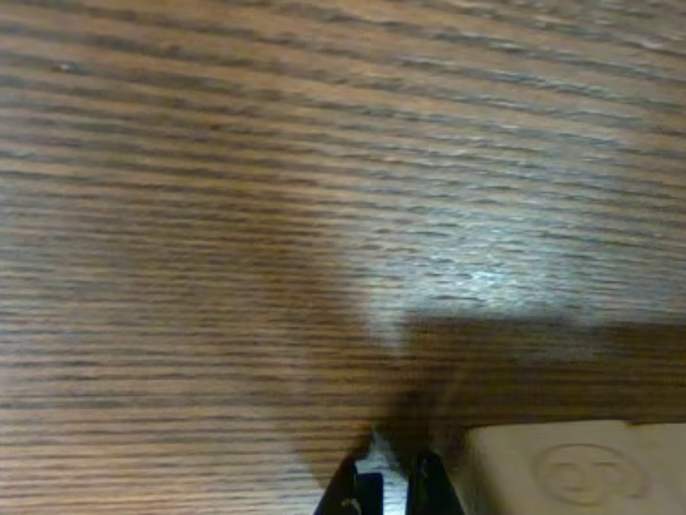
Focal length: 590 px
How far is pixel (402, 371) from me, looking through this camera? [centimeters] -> About 8.5 centimeters.
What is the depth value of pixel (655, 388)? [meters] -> About 0.096 meters.
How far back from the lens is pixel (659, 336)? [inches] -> About 3.5 inches.
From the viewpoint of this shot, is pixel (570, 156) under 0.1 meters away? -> Yes.
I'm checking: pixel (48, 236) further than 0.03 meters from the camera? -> Yes.
